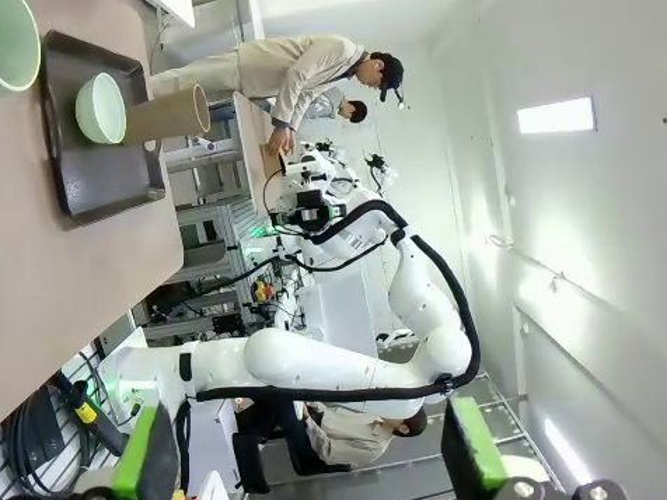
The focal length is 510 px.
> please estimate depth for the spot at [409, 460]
Around 4.35 m
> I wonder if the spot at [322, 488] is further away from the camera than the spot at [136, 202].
Yep
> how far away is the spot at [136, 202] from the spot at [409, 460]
Around 4.16 m
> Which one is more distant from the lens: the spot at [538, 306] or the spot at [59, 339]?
The spot at [538, 306]
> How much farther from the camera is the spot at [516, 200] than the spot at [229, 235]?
Around 1.92 m
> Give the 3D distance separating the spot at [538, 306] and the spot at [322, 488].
Around 2.50 m
